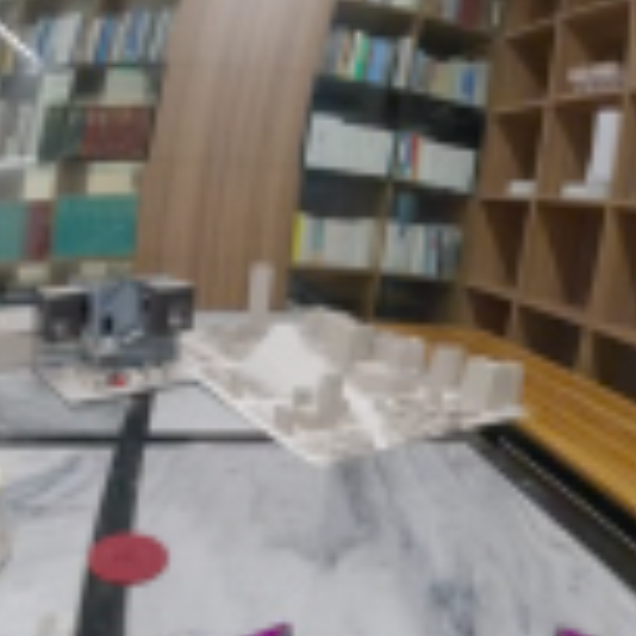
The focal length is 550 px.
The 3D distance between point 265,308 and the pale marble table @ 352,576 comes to 1.08 meters.
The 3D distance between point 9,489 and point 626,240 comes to 2.10 meters.
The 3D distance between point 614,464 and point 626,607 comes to 0.67 meters.
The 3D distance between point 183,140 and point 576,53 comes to 1.88 meters.
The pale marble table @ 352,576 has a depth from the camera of 0.52 meters.
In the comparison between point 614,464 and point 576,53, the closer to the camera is point 614,464.
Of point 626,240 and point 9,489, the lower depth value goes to point 9,489.
